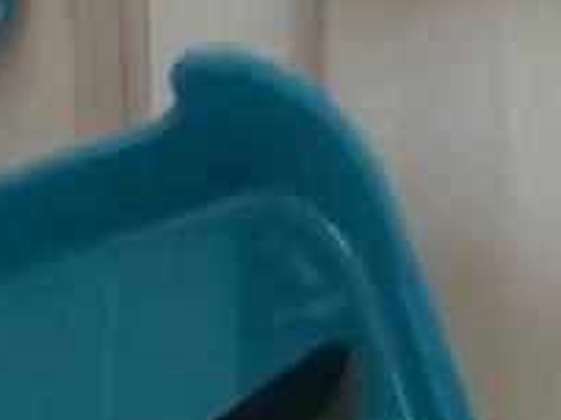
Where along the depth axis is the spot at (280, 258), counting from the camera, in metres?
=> Depth: 0.231 m.
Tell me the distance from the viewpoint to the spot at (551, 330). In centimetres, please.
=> Maybe 21.9 cm.
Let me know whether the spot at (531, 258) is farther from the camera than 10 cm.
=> Yes
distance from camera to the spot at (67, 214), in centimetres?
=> Approximately 21.8 cm.
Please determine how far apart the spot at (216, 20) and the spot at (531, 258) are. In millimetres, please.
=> It comes to 103 mm.
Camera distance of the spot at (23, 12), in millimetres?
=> The depth is 251 mm.
